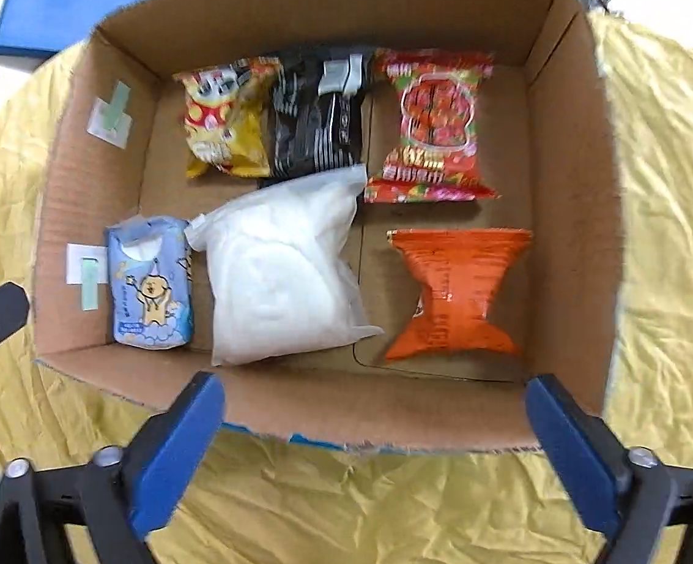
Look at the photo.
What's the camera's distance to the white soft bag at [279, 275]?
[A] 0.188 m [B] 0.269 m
[A]
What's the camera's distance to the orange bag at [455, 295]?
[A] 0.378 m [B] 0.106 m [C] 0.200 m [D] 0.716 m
[C]
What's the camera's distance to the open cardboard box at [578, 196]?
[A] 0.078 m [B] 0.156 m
[B]
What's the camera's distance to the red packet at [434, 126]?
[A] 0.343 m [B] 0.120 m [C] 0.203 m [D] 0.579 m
[C]
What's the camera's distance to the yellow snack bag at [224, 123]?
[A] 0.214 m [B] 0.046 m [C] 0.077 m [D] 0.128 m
[A]
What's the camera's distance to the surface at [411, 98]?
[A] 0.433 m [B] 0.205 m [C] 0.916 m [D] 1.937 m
[B]
